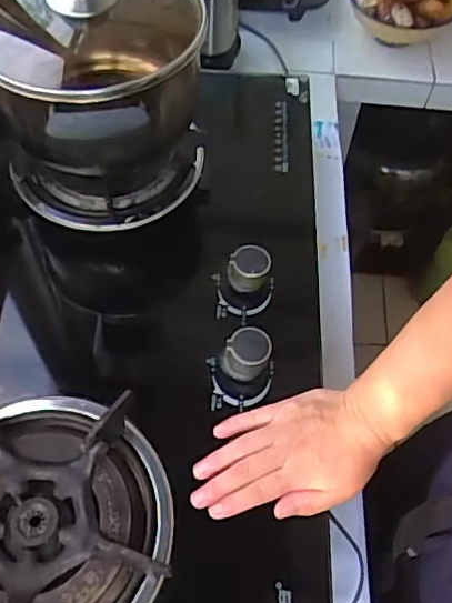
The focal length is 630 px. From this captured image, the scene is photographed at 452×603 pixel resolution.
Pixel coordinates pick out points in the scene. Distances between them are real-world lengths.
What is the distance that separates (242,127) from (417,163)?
53.2 cm

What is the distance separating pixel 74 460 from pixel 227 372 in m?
0.154

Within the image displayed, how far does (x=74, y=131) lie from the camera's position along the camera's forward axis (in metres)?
0.468

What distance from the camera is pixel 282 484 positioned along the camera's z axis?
51.4 cm

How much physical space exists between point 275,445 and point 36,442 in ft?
0.652

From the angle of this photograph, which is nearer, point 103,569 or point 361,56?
point 103,569

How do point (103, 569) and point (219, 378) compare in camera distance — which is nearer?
point (103, 569)

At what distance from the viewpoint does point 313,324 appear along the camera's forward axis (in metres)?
2.152

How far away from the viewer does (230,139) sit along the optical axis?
5.691 ft

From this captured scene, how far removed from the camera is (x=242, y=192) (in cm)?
188.3

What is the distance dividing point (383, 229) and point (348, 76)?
66.4cm

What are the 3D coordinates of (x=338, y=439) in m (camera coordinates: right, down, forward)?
(0.091, 0.112, 0.519)

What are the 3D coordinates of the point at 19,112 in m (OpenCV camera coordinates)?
(-0.185, -0.169, 0.559)

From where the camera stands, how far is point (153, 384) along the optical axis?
61.84 inches

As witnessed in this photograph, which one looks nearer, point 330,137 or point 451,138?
point 330,137

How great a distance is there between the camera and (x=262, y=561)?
1.006 m

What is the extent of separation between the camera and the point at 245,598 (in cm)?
96.8

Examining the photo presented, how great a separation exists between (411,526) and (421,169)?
1.087 metres

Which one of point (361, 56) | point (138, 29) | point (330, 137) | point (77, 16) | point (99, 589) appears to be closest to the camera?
point (99, 589)

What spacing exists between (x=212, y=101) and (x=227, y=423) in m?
1.232

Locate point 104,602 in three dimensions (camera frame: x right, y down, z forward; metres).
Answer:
(-0.089, 0.222, 0.476)

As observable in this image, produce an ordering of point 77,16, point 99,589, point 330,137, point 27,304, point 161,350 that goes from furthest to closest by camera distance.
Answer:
1. point 161,350
2. point 27,304
3. point 330,137
4. point 77,16
5. point 99,589

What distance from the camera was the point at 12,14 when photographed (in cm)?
60.4
